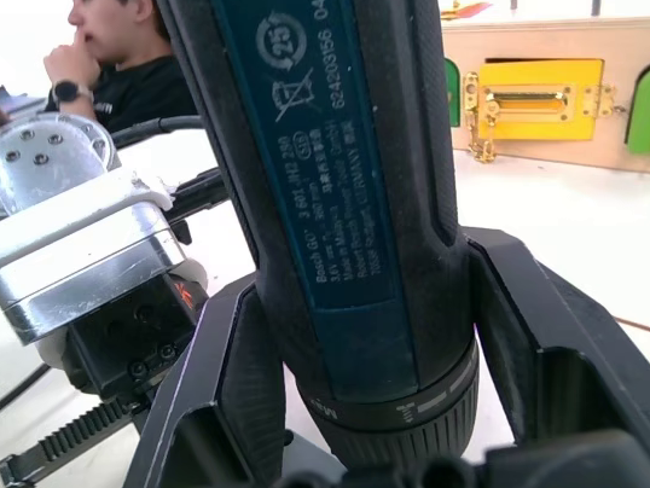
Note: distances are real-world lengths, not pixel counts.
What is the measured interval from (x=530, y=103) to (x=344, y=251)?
38.4cm

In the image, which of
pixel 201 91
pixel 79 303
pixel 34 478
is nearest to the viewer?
pixel 201 91

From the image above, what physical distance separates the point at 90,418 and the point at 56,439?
0.049 feet

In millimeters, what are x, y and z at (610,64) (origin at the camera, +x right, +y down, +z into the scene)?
(213, -134, 351)

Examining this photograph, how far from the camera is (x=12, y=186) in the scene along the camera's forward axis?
0.491 feet

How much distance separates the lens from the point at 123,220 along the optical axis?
0.114 m

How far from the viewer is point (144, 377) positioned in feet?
0.444

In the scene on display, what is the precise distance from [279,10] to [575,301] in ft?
0.178

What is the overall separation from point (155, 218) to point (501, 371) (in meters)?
0.085

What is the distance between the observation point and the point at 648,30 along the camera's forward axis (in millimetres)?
330

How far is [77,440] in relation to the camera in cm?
15.4

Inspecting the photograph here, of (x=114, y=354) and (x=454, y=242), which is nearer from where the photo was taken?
(x=454, y=242)

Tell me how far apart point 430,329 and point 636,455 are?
0.107ft

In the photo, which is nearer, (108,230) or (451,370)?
(451,370)

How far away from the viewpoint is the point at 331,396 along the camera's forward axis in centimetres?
8.1

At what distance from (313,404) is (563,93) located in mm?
377

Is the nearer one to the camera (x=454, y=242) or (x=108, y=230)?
(x=454, y=242)

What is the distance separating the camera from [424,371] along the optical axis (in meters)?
0.077

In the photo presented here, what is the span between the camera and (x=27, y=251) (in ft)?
0.357

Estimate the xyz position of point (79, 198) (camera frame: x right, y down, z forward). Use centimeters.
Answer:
(-6.0, -1.1, 11.5)

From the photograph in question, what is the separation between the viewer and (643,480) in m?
0.043

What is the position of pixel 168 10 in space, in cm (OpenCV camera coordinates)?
(-2.0, -3.0, 6.0)

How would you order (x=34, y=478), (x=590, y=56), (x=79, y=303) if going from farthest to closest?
(x=590, y=56), (x=34, y=478), (x=79, y=303)
